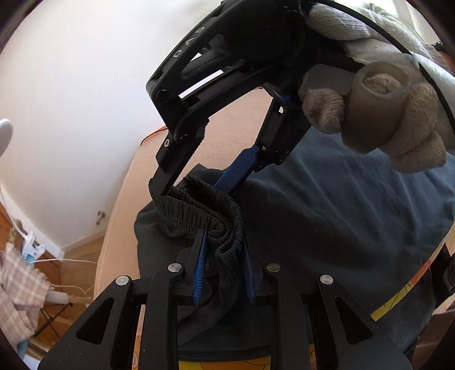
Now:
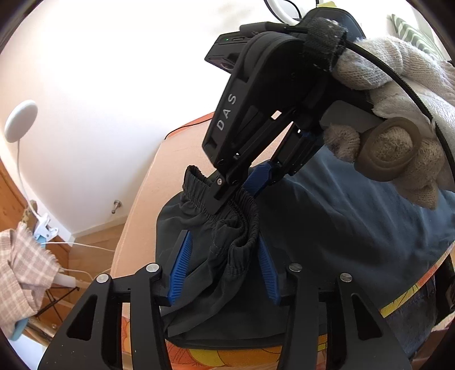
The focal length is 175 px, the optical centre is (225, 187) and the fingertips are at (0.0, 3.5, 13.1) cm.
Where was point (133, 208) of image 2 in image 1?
[112, 219]
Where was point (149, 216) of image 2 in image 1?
[127, 226]
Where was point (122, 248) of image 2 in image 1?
[103, 262]
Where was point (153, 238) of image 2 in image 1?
[133, 248]
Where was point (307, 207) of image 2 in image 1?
[283, 211]
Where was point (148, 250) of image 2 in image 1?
[128, 261]
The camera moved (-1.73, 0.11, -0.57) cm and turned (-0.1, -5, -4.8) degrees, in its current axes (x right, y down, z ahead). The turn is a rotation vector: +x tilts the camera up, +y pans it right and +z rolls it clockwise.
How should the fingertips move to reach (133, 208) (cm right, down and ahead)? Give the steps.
Same point in image 1: (112, 219)
Lens distortion: too large to triangulate
Estimated depth ~ 29.2 cm
Right of the camera ~ -16.9 cm
Down from the camera ~ 3.7 cm
From the fingertips = (right, down, depth) - fingertips = (-16.9, 3.7, 29.2) - (0.0, 3.5, 13.1) = (-16.9, 0.2, 16.1) cm
Would closing now pinch that exact spot? no
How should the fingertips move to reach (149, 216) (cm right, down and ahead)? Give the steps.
Same point in image 1: (127, 226)
Lens distortion: too large to triangulate
Estimated depth ~ 25.1 cm
Right of the camera ~ -11.7 cm
Down from the camera ~ 4.4 cm
From the fingertips = (right, down, depth) - fingertips = (-11.7, 4.4, 25.1) - (0.0, 3.5, 13.1) = (-11.7, 0.9, 12.0) cm
Would closing now pinch that exact spot? no
